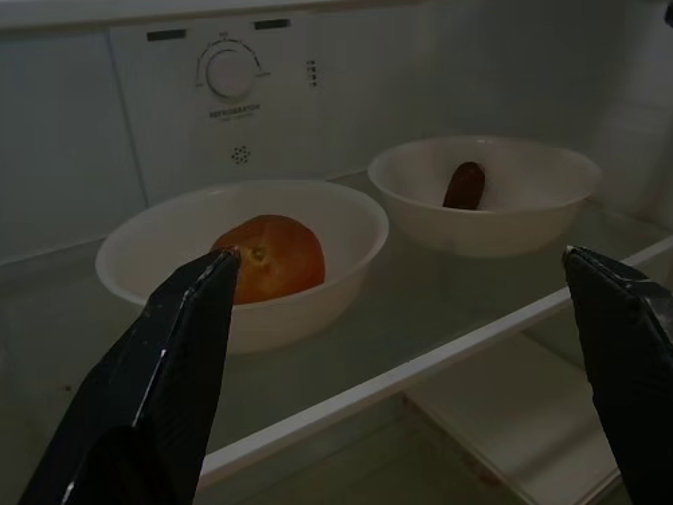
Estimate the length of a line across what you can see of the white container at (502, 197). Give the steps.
Physical size ≈ 12.9 cm
Opposite edges: (383, 197), (587, 197)
Size in pixels = 587 - 383 = 204 px
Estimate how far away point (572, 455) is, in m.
0.43
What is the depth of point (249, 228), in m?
0.30
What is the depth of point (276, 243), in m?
0.29
